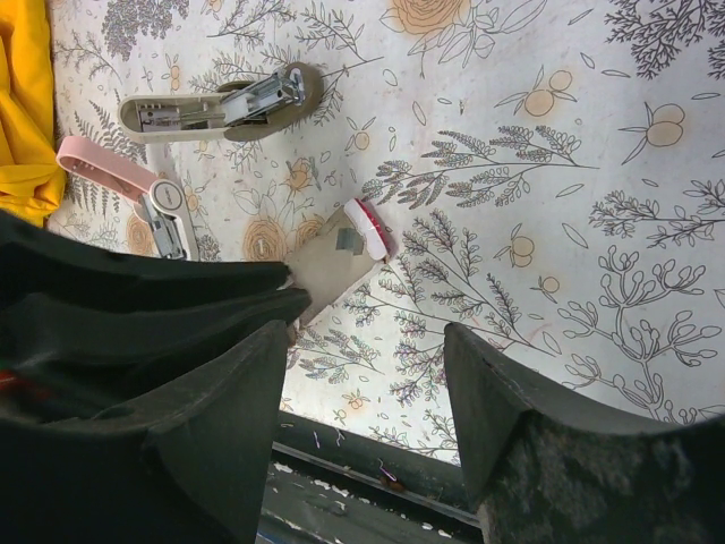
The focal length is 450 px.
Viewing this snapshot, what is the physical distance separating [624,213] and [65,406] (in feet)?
0.675

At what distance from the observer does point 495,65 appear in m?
0.190

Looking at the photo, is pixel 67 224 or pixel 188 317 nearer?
pixel 188 317

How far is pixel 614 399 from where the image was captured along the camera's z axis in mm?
183

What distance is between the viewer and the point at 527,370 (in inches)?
3.91

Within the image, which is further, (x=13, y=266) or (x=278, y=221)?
(x=278, y=221)

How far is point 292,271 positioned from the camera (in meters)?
0.255

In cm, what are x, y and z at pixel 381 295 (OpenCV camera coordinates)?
(0.8, 1.0, 24.0)

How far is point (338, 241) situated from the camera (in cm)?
24.3

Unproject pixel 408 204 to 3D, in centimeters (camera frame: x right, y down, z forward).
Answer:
(2.1, -3.6, 22.3)

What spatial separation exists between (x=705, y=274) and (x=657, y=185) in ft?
0.121

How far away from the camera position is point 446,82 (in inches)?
8.01

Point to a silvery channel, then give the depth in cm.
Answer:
(263, 98), 24.5 cm

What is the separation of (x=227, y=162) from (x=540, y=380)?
25.7cm

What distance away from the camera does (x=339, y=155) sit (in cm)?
24.2

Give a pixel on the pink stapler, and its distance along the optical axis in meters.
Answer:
[104,166], 0.282 meters

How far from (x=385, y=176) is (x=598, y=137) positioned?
0.098 meters

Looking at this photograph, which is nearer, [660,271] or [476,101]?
[660,271]

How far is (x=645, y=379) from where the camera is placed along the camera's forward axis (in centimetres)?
17.5
